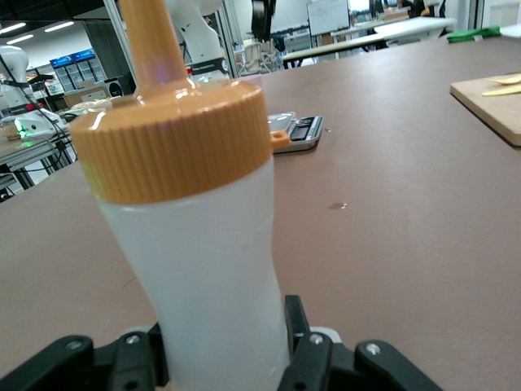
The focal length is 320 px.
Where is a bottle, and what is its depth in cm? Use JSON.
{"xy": [176, 160], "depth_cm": 6.7}
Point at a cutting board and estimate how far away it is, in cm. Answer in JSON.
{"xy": [500, 112], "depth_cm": 45.1}
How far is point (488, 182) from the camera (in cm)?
32.5
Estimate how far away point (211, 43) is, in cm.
109.8
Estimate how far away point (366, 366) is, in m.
0.100
